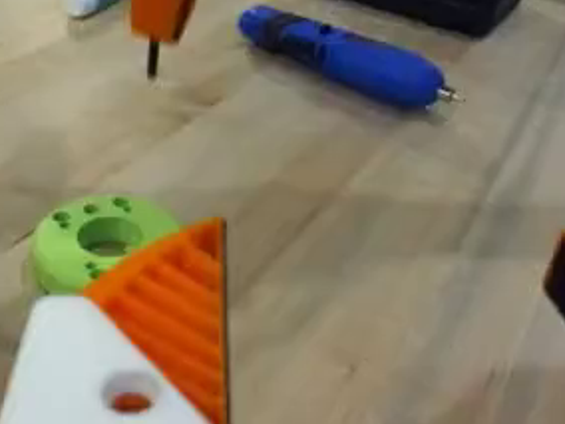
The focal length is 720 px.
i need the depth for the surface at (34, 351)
13.5 cm
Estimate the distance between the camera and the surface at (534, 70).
74.7 cm
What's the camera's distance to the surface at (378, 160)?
56.5 cm
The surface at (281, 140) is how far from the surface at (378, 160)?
7.7 cm
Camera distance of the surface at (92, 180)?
49.1 cm
